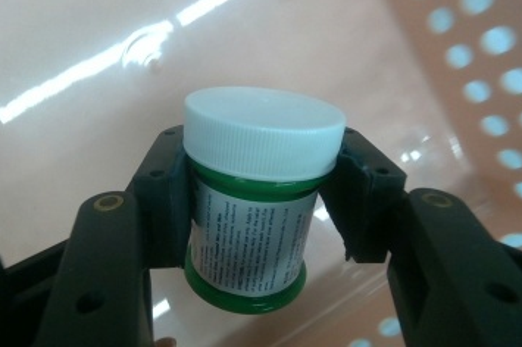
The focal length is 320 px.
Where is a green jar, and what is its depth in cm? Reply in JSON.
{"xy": [263, 134], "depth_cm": 7.7}
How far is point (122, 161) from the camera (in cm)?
12.9
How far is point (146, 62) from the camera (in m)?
0.128
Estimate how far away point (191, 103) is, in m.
0.089
